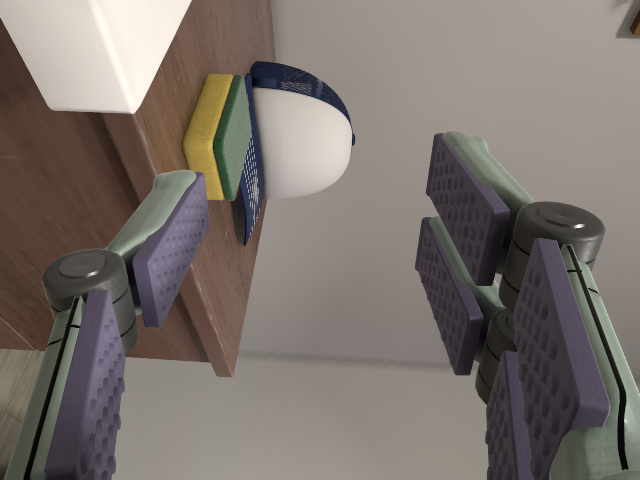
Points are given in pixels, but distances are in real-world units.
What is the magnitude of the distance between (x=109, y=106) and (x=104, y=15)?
3.7 centimetres

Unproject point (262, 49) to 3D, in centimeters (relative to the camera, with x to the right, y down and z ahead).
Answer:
(-7.8, -26.0, 66.2)

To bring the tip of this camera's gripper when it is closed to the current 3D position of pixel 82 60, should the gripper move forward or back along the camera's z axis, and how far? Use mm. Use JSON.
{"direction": "forward", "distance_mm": 52}

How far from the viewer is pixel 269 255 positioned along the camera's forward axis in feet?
3.976

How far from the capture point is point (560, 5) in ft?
2.244

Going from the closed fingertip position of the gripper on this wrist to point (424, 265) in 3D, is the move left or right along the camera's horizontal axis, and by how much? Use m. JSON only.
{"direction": "right", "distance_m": 0.032}

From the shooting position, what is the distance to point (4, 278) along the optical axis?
0.465 m

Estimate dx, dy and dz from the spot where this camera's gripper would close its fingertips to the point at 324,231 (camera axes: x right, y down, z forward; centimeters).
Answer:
(1.2, -1.7, 99.1)

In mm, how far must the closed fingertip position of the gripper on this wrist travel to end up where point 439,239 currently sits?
35

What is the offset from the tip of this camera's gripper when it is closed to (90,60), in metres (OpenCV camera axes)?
(-0.085, -0.064, 0.052)

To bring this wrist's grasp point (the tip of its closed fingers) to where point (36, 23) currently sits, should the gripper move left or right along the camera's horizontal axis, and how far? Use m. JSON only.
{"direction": "left", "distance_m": 0.099}

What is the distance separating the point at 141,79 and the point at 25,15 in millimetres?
47

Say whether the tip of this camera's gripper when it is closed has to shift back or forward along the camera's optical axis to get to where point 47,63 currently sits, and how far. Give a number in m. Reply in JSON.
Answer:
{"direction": "forward", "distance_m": 0.054}

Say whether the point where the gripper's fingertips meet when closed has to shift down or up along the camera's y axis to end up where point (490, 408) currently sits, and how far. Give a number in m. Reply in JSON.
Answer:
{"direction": "down", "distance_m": 0.038}

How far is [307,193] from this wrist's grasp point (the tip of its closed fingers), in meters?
0.491

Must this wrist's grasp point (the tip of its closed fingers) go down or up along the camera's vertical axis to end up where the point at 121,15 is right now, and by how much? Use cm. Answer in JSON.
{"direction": "up", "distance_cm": 8.3}

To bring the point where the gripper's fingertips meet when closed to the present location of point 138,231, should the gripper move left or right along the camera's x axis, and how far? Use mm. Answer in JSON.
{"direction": "left", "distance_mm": 39}

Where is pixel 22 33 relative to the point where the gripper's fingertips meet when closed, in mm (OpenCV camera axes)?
(-106, -72, 45)

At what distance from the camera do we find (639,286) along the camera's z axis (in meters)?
1.200

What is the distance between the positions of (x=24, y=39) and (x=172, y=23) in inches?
3.08
